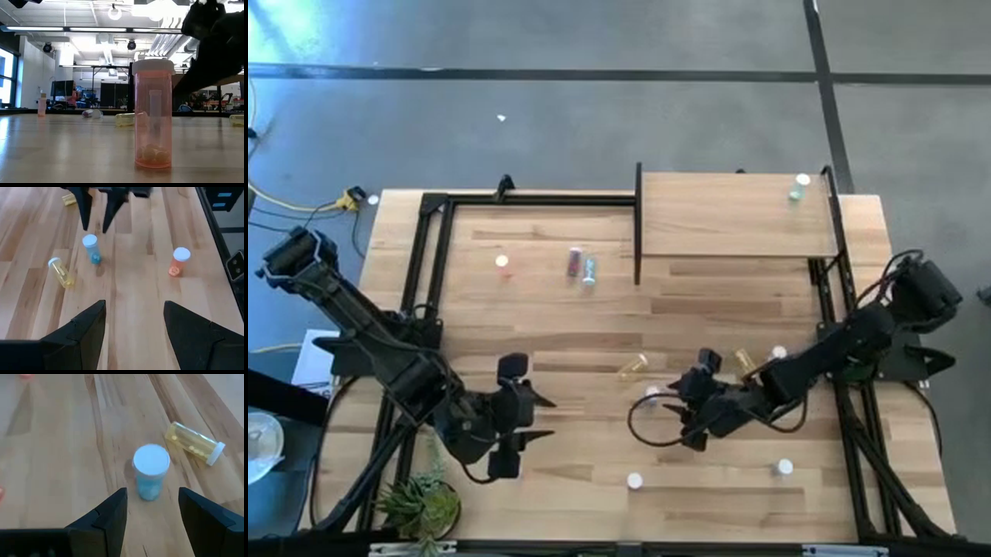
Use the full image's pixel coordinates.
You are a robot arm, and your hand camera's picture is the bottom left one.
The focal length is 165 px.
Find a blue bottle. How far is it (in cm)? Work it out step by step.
Location: (151, 477)
Edges: (134, 472), (167, 472)
Apparent size = 167 − 134 = 33 px
Actual size ≈ 2.2 cm
Depth = focal length × actual size / apparent size = 165 × 2.2 / 33 = 11.0 cm
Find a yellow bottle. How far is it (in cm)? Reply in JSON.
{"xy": [195, 442], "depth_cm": 18.6}
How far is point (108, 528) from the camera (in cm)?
6.3
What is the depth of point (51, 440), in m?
0.20
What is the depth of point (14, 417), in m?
0.23
